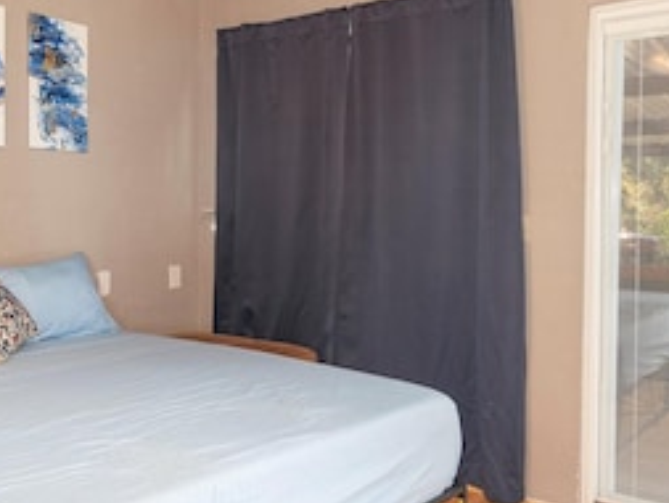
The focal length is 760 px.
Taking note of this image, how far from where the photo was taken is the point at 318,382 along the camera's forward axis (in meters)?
2.59

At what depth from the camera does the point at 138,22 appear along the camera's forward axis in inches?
159

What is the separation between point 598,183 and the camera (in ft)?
10.3

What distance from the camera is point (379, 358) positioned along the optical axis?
3671mm

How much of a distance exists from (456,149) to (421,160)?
18 centimetres

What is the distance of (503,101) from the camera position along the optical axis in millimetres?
3267

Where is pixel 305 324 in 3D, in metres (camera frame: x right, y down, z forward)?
(-0.15, 0.37, 3.96)

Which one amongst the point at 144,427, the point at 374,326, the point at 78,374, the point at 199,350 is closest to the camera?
the point at 144,427

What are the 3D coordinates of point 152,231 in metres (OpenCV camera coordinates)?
(-1.01, -0.11, 4.18)

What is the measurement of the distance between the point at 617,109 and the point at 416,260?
1086 millimetres

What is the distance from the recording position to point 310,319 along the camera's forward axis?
12.9 feet

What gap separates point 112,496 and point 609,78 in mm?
2528

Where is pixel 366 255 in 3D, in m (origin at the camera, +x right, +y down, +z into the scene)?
(0.15, 0.01, 3.71)

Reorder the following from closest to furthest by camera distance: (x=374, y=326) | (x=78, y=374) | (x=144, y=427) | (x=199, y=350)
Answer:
1. (x=144, y=427)
2. (x=78, y=374)
3. (x=199, y=350)
4. (x=374, y=326)

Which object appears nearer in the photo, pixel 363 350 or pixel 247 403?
pixel 247 403

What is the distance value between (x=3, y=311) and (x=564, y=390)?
7.46 feet

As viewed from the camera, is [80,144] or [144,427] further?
[80,144]

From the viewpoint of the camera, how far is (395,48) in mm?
3574

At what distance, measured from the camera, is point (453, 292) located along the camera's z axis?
11.3ft

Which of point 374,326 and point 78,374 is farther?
point 374,326

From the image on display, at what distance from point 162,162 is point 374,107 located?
1301 mm

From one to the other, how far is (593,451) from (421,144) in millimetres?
1509

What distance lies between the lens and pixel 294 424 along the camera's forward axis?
212cm
